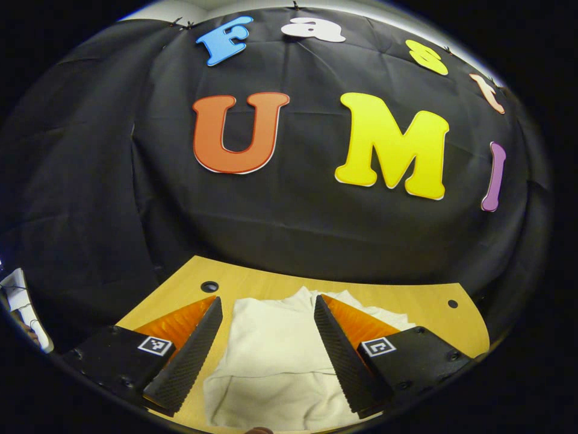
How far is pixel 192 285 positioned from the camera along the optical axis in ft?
1.60

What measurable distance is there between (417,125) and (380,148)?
0.17 m

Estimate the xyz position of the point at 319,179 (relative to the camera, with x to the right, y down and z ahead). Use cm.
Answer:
(8.5, -11.6, 51.7)

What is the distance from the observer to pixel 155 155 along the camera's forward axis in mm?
531

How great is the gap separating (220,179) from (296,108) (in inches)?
13.00

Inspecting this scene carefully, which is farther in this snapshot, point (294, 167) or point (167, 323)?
point (294, 167)

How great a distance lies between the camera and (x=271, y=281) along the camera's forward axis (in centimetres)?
57.0

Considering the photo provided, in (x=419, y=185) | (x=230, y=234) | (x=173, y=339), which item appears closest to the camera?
(x=173, y=339)

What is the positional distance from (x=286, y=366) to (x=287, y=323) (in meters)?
0.13

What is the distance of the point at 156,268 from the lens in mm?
713

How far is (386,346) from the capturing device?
64 millimetres

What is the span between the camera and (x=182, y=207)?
593 mm

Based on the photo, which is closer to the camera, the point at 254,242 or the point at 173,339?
the point at 173,339

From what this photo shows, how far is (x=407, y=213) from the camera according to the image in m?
0.52

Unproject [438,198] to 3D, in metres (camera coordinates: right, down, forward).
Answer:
(0.481, -0.072, 0.476)

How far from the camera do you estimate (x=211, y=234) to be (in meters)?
0.61

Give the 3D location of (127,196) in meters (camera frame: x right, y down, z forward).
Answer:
(-0.635, -0.098, 0.563)

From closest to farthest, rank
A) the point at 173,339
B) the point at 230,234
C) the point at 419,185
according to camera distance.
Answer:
1. the point at 173,339
2. the point at 419,185
3. the point at 230,234

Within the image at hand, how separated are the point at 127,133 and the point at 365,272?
106.2cm

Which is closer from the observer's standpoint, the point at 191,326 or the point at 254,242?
the point at 191,326

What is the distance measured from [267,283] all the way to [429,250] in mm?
565

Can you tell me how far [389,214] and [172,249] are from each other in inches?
31.86

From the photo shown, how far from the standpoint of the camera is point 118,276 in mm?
583
